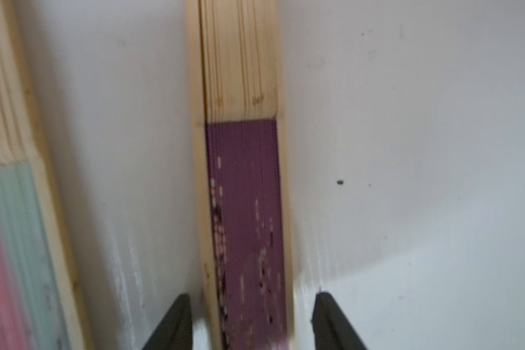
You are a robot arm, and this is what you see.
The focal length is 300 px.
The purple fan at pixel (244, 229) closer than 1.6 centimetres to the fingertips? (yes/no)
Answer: No.
